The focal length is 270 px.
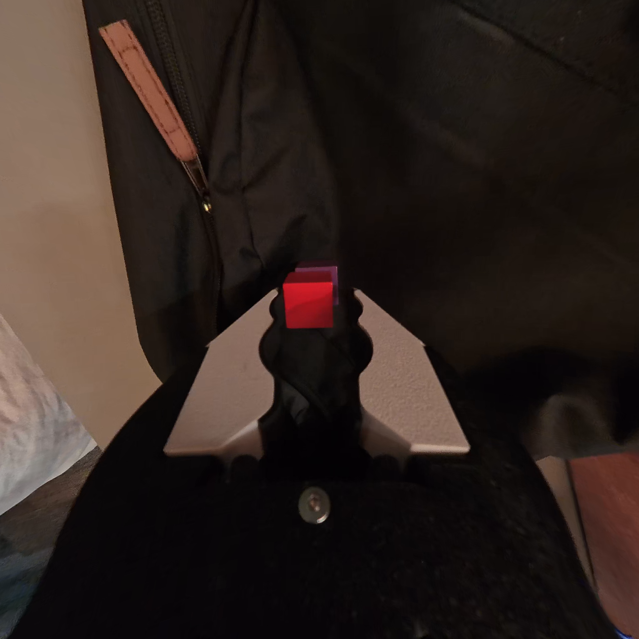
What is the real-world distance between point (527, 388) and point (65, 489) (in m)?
2.146

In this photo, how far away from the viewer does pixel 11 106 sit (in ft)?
0.554

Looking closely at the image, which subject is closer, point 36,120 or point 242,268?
point 242,268

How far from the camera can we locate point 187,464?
6.0cm

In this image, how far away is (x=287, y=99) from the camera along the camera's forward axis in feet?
0.421

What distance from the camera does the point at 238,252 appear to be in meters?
0.145

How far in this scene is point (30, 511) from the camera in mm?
1444

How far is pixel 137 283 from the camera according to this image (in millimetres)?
151

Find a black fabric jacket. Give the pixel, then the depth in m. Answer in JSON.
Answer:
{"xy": [449, 173], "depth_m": 0.123}

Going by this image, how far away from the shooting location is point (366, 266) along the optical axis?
0.537ft

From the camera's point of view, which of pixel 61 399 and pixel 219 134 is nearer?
pixel 219 134

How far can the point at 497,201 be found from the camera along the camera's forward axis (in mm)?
118

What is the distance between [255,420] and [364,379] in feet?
0.110

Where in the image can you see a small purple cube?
(333,276)

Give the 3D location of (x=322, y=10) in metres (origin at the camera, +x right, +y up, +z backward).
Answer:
(0.001, 0.115, -0.100)

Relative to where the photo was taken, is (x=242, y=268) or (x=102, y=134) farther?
(x=102, y=134)

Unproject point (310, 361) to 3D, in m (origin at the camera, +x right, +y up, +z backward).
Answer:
(-0.007, -0.031, -0.199)

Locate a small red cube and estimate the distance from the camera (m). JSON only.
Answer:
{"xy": [308, 304], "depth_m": 0.140}

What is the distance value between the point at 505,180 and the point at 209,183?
0.445ft

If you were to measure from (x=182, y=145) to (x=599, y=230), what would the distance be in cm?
18.2
